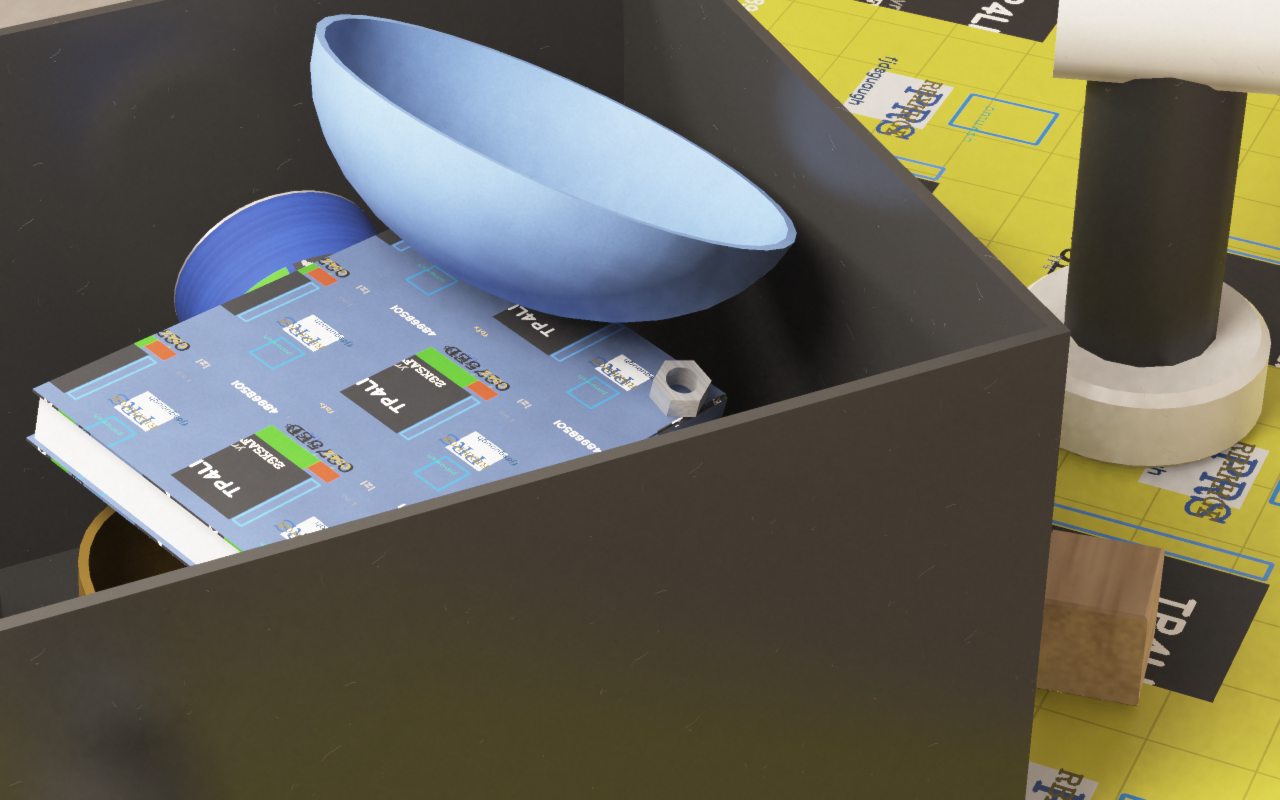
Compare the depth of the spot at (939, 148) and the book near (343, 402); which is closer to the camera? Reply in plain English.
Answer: Going with the book near (343, 402).
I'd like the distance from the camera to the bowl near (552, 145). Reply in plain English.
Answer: Around 110.2 cm.
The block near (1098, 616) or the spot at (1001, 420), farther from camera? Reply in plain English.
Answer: Farther: the block near (1098, 616)
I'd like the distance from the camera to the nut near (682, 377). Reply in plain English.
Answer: Approximately 101.7 cm.
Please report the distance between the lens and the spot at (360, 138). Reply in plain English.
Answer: 97.4 cm from the camera.
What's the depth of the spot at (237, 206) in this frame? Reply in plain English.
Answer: It's roughly 114.4 cm from the lens.
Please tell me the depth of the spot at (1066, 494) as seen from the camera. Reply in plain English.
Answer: Roughly 122.8 cm.
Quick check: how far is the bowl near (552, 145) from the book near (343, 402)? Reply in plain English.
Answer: ~16.1 cm
